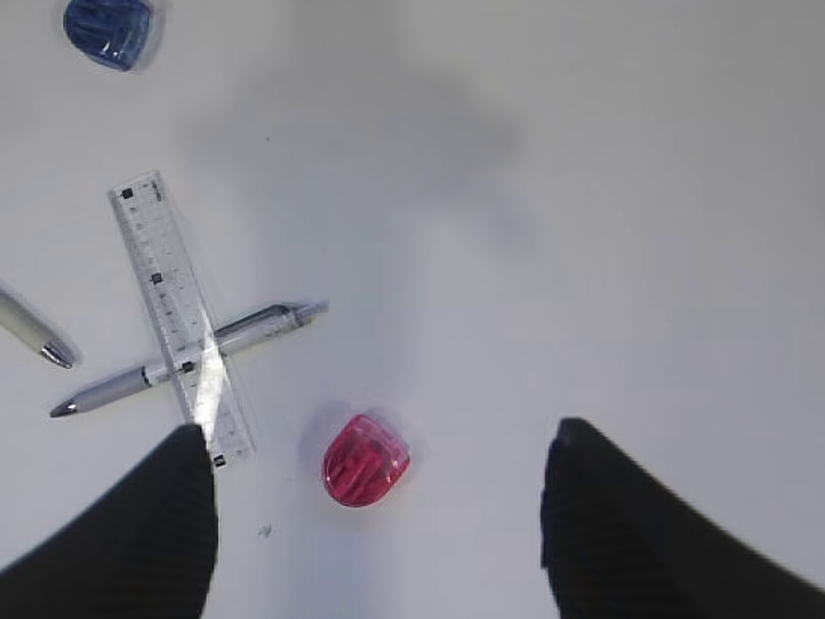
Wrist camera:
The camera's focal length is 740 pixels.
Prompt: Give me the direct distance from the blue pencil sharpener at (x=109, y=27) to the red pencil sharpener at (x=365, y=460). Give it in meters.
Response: About 0.258 meters.

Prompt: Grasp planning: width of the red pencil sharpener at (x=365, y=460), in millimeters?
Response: About 46 millimeters.

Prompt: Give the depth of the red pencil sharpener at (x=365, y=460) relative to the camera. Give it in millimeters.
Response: About 365 millimeters.

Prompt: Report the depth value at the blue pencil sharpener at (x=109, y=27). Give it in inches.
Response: About 15.2 inches.

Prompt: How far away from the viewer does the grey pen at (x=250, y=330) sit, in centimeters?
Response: About 37.9 centimeters.

